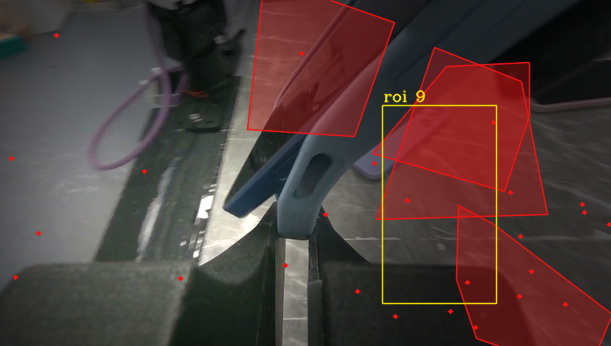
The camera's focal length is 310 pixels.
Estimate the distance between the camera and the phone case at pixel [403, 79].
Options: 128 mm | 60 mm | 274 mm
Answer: 60 mm
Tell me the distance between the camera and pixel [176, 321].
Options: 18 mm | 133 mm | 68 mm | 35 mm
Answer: 35 mm
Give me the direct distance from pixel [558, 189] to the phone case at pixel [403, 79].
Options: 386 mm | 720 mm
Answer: 386 mm
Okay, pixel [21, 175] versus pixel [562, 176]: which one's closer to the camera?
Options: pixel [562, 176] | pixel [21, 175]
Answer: pixel [562, 176]
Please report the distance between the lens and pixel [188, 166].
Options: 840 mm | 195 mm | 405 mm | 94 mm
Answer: 405 mm
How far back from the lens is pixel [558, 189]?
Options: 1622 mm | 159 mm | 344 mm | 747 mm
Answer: 344 mm
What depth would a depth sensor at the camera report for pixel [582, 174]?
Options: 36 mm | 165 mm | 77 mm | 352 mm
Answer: 352 mm
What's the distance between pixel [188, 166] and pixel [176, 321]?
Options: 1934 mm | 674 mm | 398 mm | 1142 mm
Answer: 398 mm
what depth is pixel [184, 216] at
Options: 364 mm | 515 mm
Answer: 364 mm
